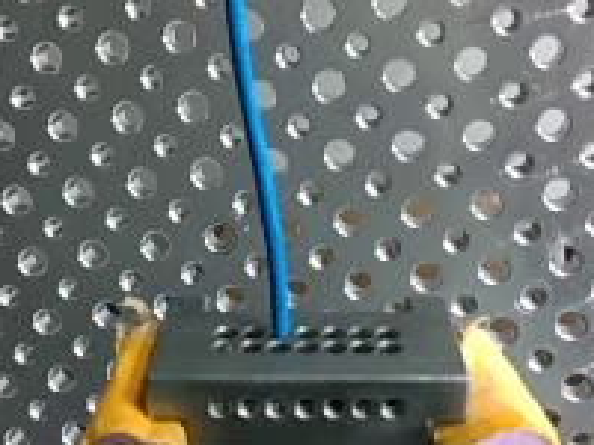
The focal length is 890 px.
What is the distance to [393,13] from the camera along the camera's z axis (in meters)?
0.247

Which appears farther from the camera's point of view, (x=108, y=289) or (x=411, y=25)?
(x=108, y=289)

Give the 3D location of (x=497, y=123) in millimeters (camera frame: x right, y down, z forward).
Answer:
(56, -28, 252)

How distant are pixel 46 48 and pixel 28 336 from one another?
9.2 centimetres

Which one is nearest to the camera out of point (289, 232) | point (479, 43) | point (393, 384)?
point (393, 384)

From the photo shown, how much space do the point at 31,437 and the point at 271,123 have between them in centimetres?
13.4

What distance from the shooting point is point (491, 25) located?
9.66 inches

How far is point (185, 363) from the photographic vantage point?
0.115m

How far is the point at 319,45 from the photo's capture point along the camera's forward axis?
0.252 metres

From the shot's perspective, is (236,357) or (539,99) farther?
(539,99)

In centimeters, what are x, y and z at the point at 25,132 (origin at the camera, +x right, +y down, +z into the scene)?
(-8.1, -2.7, 26.8)

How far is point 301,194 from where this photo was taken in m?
0.264

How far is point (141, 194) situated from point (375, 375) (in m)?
0.169

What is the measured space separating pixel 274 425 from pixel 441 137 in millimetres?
156

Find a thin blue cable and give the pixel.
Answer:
[253,126]

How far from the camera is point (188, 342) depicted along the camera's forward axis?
0.119 meters

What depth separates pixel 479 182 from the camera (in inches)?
10.12

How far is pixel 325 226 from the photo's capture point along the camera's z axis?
26.5cm

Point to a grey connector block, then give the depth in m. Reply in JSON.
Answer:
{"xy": [307, 354], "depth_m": 0.116}
